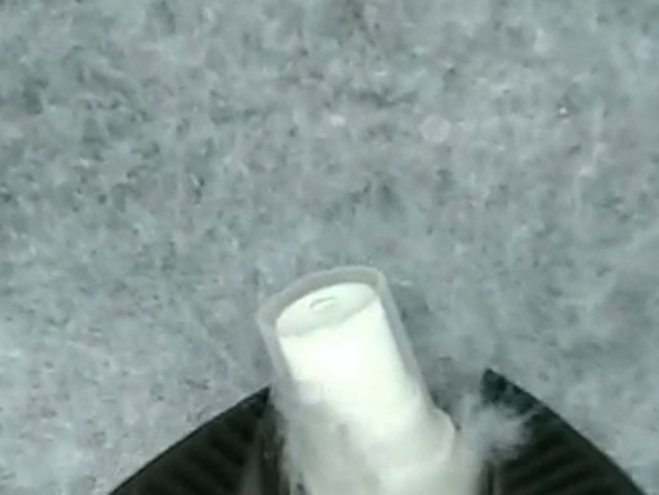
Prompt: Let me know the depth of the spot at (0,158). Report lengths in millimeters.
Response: Roughly 111 millimeters

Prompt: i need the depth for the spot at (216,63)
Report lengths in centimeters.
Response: Roughly 10.5 centimeters

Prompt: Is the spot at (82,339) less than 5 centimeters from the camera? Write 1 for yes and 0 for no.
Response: 0

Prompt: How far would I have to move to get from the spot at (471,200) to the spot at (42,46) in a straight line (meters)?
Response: Roughly 0.056 meters

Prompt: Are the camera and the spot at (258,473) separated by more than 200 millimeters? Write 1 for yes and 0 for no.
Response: 0

